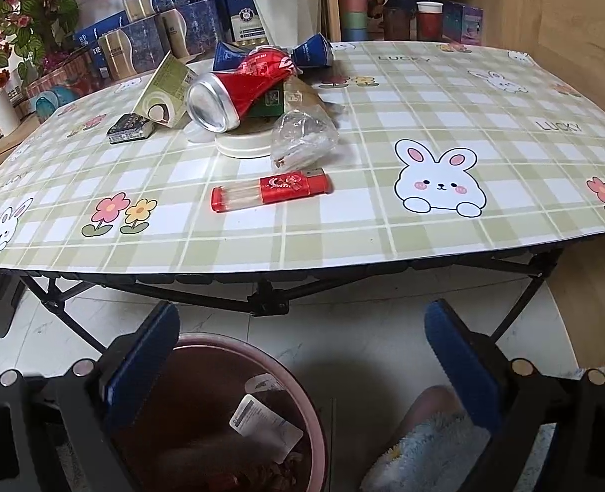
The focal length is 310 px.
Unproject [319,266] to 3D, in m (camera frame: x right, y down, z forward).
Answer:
(0.010, 0.012, 0.176)

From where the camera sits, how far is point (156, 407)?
0.348 m

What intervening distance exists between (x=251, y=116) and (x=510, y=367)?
0.253 meters

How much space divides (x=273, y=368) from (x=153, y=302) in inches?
23.63

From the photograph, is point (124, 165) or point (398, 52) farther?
point (398, 52)

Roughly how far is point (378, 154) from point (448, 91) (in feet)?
0.634

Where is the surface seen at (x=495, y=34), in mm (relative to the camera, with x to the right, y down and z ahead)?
(488, -513, 517)

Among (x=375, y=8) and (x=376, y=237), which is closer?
(x=376, y=237)

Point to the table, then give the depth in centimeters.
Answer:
(552,208), 18.1 centimeters

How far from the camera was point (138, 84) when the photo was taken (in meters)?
0.525

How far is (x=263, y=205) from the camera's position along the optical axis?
0.217 metres

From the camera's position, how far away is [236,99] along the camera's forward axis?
213mm

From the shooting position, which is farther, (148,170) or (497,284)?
(497,284)

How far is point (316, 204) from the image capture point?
0.211 metres

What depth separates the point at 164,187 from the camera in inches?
9.70

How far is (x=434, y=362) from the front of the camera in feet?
1.915

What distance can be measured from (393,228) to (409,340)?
1.711 feet

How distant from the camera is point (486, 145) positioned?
242 millimetres
